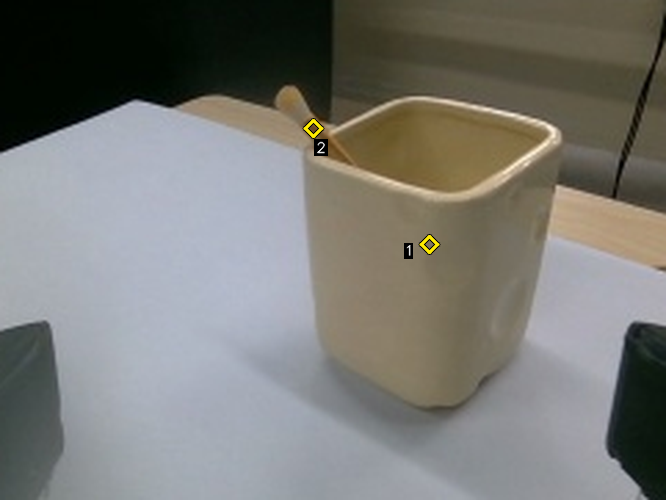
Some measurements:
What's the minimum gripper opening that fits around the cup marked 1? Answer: 100 mm
